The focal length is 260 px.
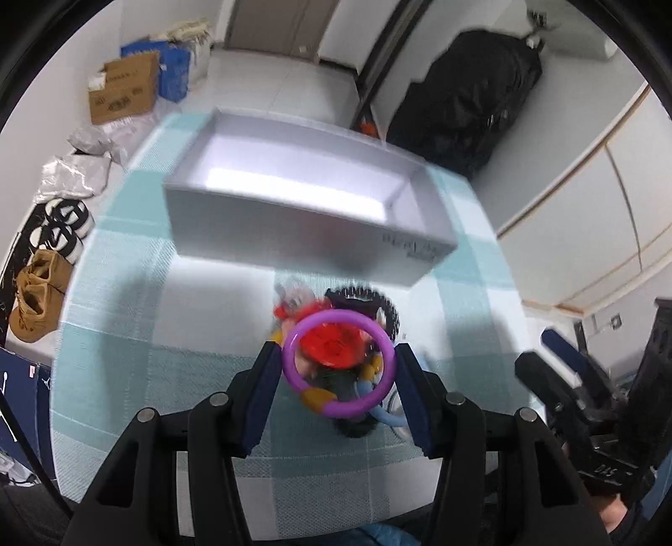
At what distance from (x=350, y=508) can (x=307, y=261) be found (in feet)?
0.529

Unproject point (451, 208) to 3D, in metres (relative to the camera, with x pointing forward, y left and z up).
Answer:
(0.297, -0.149, 0.099)

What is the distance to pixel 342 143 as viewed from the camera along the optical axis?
18.6 cm

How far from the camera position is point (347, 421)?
0.137 m

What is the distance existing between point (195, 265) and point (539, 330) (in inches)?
55.17

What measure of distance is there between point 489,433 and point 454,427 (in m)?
0.013

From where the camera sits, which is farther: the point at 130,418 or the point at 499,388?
the point at 499,388

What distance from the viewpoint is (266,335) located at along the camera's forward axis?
0.150 metres

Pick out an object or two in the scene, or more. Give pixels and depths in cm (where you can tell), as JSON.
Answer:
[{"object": "box", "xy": [294, 235], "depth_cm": 14.3}, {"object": "light blue bangle", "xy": [389, 418]}, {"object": "purple bangle", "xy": [290, 370]}, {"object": "black bead bracelet", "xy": [389, 311]}]

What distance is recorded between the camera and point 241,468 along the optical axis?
0.108m

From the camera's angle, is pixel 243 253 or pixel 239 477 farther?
pixel 243 253

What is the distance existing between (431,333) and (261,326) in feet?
0.423

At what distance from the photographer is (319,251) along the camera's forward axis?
0.517 feet

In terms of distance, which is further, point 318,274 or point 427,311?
point 427,311

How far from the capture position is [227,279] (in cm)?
15.8

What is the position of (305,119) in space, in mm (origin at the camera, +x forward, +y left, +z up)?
(1062, 147, 813)

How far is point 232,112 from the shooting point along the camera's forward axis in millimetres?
151

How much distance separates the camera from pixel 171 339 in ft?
0.416
